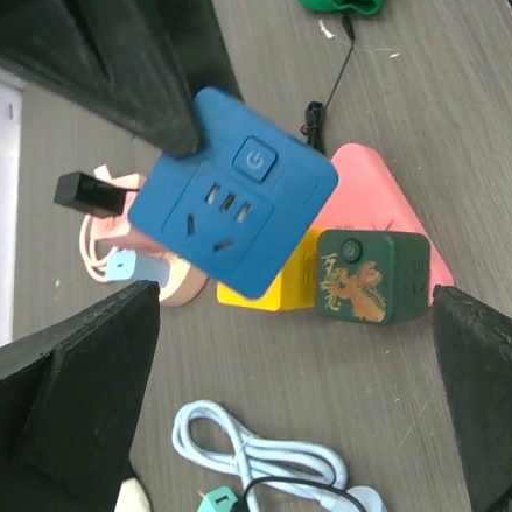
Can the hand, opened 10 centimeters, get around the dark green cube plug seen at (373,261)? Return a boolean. true
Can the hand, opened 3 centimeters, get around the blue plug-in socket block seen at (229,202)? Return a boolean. false
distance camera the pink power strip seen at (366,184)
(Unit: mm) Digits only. 371
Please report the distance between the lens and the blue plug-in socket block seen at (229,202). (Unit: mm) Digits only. 183
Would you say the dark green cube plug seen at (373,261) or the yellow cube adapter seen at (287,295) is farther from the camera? yellow cube adapter
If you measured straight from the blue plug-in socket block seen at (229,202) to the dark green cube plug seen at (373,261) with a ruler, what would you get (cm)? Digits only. 13.6
